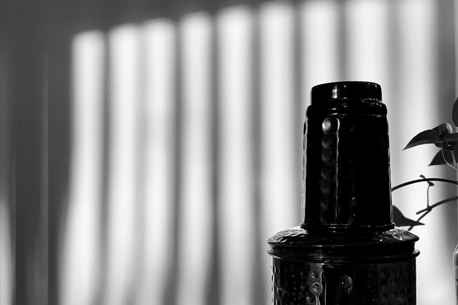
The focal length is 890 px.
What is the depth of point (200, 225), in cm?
121.0
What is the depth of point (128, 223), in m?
1.25
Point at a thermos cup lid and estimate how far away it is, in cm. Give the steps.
Position in the image: (346, 158)
Opposite edges: (346, 83), (348, 227)
Span in the image = √((348 − 346)² + (227 − 83)²) = 144 px
True span ≈ 10.0 cm
Depth = focal length × true span ÷ span in the image = 890 × 10.0 ÷ 144 = 61.8 cm
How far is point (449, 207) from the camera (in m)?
1.08
